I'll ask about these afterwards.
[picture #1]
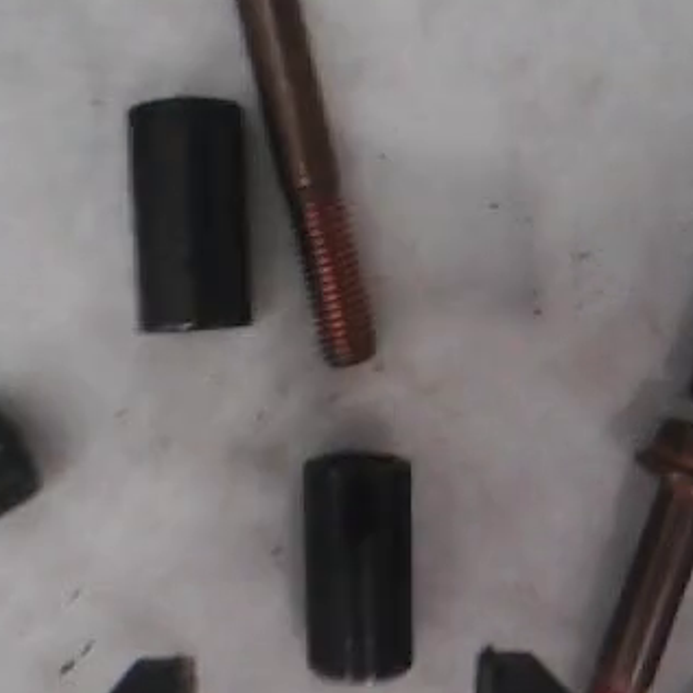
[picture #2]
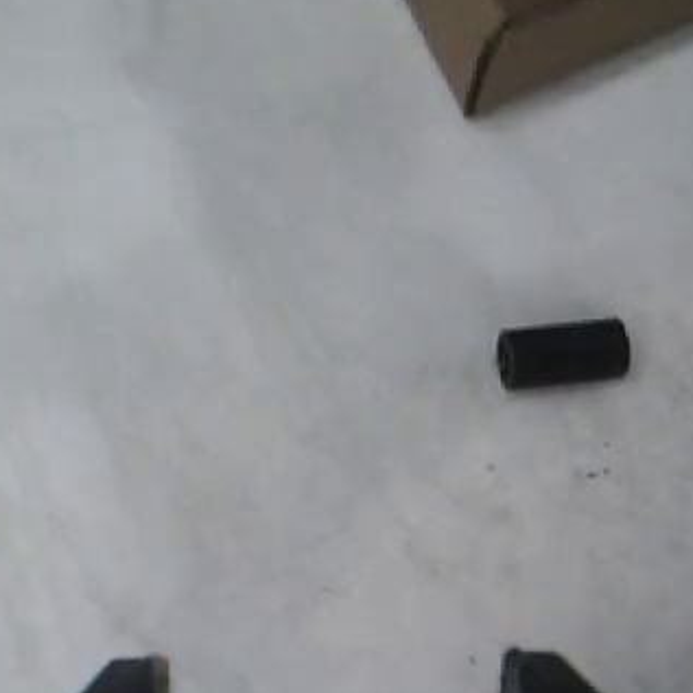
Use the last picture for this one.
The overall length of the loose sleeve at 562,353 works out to 3.7 cm.
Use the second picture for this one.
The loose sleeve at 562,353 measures 1.8 cm across.
